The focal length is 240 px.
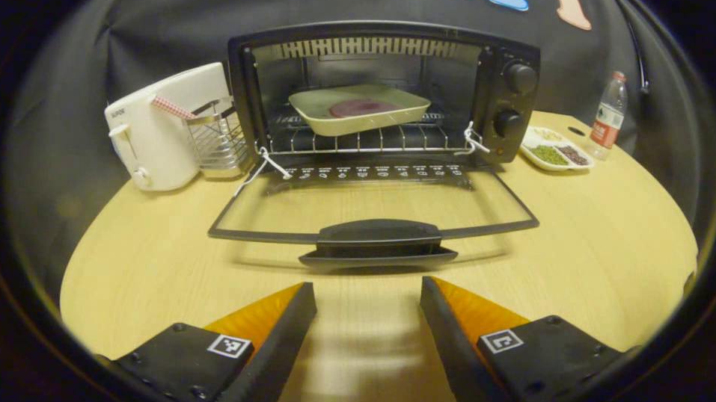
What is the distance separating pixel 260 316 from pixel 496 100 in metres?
0.303

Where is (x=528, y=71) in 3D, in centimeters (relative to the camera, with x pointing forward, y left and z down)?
(17.2, -18.6, -15.2)

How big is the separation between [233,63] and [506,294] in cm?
37.6

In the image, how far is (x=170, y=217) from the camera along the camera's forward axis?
0.260 metres

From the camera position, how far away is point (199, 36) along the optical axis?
1.201 ft

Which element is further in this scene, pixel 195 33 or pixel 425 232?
pixel 195 33

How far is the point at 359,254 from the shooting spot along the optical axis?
0.589 ft

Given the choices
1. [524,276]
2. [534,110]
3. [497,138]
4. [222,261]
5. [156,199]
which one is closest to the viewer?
[524,276]

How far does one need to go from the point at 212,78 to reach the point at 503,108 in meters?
0.461

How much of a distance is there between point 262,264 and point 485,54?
0.331m

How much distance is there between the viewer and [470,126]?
0.251 metres

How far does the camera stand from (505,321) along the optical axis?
82 mm

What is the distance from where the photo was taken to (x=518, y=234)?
0.212m

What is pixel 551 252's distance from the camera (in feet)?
0.610

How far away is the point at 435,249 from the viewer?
17.8cm

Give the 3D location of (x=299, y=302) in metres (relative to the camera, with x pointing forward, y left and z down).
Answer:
(0.120, 0.032, 0.065)

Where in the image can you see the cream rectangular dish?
(359, 109)

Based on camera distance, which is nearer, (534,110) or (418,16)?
(418,16)
